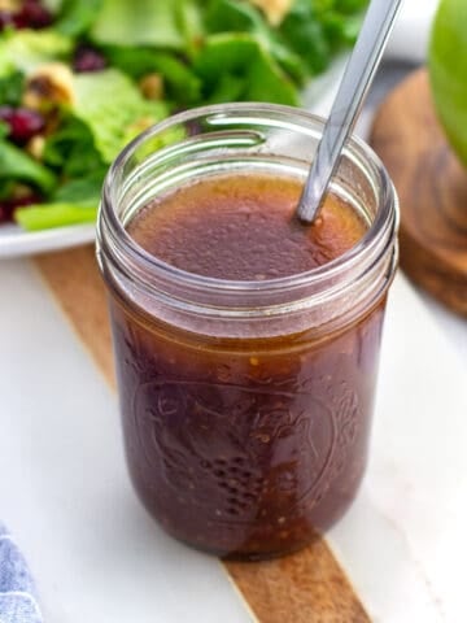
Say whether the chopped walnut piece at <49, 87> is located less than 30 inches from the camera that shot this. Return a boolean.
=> True
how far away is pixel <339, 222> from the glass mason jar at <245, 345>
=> Approx. 2 inches.
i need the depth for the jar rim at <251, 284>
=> Approx. 16 inches.
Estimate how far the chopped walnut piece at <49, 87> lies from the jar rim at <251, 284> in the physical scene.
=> Approx. 9 inches.
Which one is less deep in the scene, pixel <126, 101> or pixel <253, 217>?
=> Pixel <253, 217>.
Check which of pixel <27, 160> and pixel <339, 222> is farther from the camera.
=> Pixel <27, 160>.
